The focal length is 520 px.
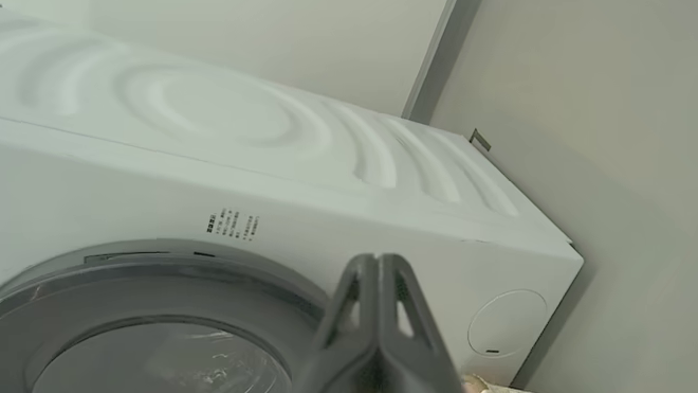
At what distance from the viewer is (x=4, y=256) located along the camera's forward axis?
0.413 meters

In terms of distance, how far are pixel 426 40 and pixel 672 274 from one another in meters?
0.612

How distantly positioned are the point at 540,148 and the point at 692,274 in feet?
0.994

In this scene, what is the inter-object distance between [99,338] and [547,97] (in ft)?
2.021

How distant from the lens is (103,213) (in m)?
0.421

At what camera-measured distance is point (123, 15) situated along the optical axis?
2.798ft

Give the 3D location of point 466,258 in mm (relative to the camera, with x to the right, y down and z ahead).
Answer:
(114, 61, 495)

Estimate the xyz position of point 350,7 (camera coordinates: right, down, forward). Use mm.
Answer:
(3, -305, 896)

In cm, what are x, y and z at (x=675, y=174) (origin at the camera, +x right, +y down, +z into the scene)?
(30.5, -2.1, 48.2)

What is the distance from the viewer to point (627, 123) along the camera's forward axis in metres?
0.563

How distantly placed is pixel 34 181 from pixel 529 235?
45.0cm

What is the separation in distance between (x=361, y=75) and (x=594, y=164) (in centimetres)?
46.7

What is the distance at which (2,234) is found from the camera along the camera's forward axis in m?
0.408

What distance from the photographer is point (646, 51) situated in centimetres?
57.0

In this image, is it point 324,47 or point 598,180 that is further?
point 324,47

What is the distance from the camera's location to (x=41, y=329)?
0.425 m

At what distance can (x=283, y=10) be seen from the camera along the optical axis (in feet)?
2.895

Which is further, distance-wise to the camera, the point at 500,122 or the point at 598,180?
the point at 500,122

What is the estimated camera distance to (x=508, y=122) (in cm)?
79.9

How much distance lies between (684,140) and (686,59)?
87 mm
